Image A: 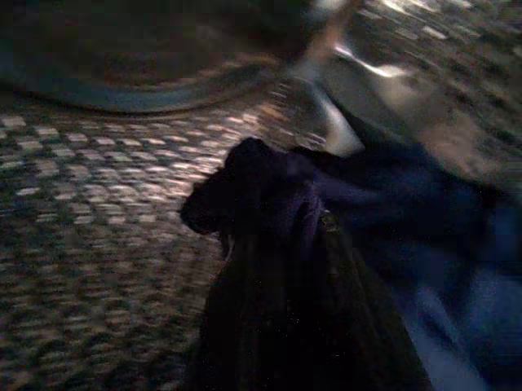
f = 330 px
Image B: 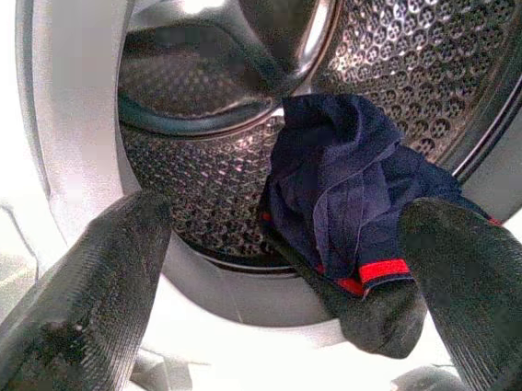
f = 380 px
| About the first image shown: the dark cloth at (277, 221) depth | 0.081 m |
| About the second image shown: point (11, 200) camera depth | 0.147 m |
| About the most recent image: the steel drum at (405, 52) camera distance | 0.505 m |
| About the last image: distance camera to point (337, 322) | 0.302 m |
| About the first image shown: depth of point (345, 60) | 0.396 m |
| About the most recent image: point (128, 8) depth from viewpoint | 0.132 m |
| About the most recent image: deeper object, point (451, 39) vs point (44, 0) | point (451, 39) |
